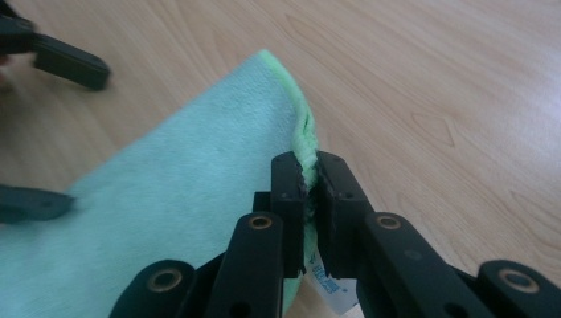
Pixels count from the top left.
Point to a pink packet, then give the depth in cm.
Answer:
no pink packet in this image
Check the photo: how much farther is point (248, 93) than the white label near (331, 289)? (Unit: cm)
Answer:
8 cm
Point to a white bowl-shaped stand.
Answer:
no white bowl-shaped stand in view
